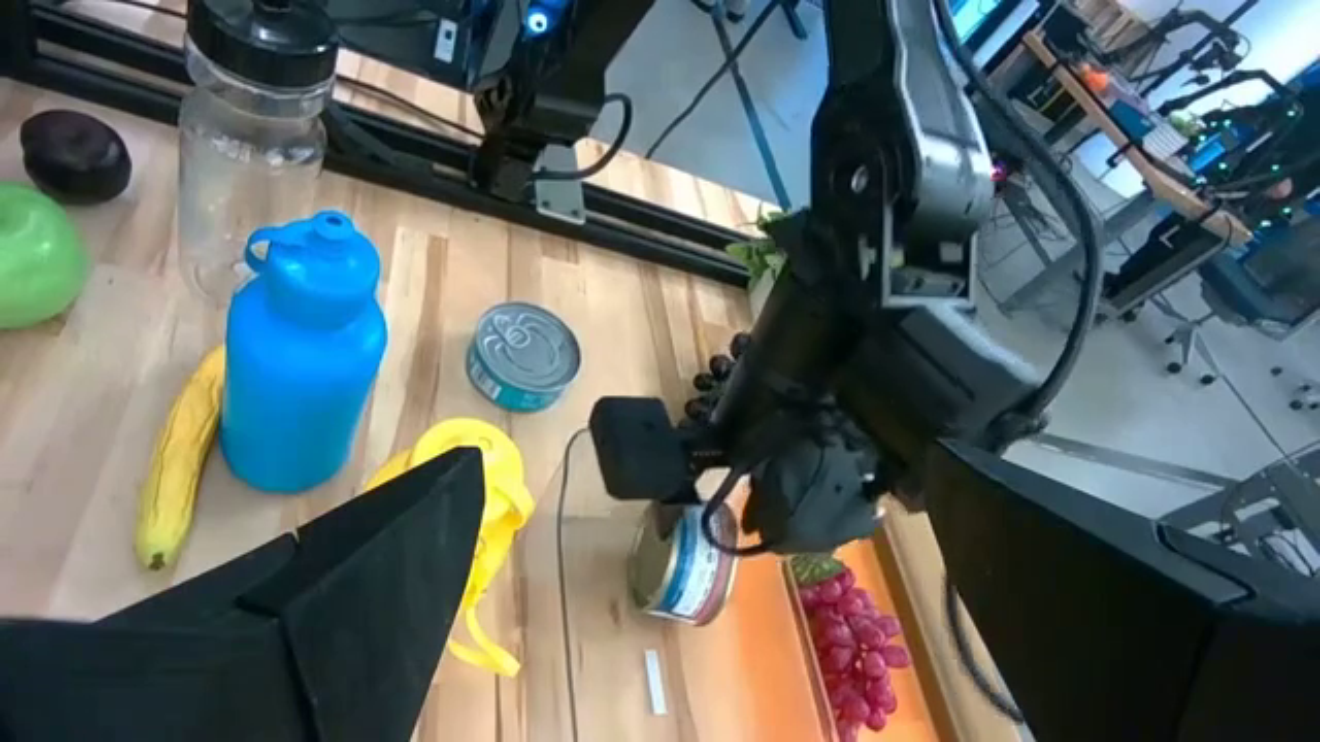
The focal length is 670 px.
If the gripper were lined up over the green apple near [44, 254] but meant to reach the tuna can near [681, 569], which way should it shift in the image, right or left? right
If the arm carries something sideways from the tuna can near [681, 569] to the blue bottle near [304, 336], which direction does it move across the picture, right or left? left
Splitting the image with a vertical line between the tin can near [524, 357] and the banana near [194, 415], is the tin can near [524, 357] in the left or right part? right
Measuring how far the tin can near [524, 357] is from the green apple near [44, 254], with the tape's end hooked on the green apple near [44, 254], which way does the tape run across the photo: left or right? right
